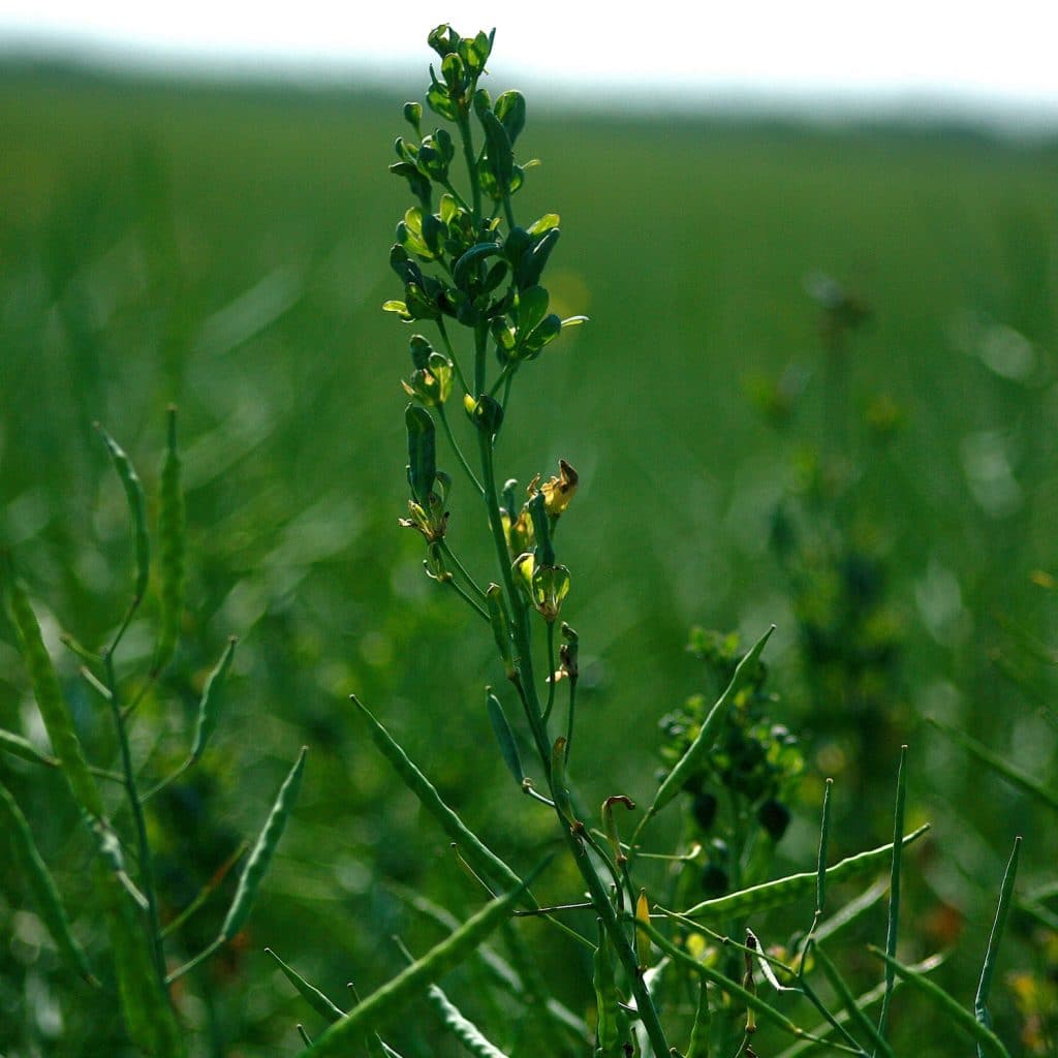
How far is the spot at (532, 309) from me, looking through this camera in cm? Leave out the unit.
41

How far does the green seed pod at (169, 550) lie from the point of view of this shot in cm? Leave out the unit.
44

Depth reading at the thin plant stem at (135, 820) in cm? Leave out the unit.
42

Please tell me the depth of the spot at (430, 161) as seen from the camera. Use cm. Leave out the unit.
43

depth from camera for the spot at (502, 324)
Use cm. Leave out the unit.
42

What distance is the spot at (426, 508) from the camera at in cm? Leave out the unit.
41

